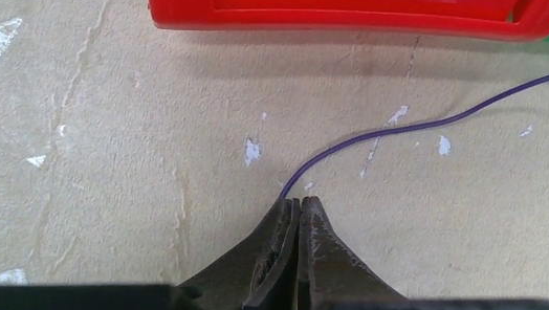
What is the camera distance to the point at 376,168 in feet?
0.523

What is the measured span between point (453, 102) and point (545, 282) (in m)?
0.085

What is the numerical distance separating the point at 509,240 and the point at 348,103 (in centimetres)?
8.6

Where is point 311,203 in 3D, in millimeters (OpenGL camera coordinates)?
(12, -15, -137)

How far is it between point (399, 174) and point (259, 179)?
0.051 m

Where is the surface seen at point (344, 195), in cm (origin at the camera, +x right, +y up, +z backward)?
(2.5, -1.4, -15.8)

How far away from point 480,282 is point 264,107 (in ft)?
0.352

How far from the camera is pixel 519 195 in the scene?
0.557 feet

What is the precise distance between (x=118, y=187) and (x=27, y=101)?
3.7cm

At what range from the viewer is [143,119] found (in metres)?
0.146

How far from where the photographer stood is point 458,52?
0.161 m

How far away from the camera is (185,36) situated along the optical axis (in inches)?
5.74

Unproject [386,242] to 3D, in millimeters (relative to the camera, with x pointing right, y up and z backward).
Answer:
(41, -32, -162)

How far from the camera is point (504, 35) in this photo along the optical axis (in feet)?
0.430

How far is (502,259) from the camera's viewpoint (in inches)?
6.71

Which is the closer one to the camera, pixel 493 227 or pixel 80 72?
pixel 80 72

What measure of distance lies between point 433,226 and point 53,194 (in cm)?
12.8

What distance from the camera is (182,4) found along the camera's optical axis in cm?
11.1

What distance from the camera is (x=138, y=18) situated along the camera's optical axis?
0.470ft

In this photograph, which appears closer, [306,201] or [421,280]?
[306,201]
